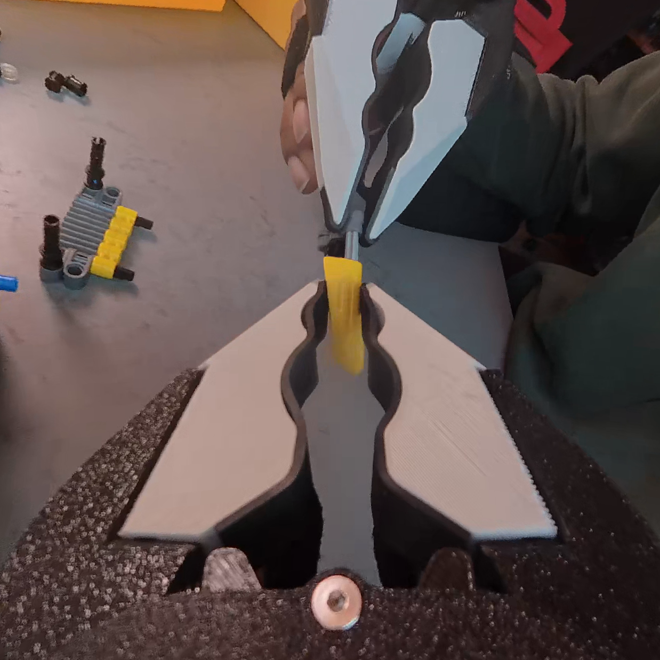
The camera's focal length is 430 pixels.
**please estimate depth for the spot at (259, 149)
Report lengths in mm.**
282 mm

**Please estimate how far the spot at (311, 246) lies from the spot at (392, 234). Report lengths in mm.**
74 mm

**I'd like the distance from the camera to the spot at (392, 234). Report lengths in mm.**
301 mm

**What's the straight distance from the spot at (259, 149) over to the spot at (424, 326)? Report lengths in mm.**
219 mm

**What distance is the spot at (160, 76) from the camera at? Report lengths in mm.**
272 mm

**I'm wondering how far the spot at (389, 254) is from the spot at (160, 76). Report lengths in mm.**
181 mm

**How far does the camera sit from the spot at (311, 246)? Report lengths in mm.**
254 mm

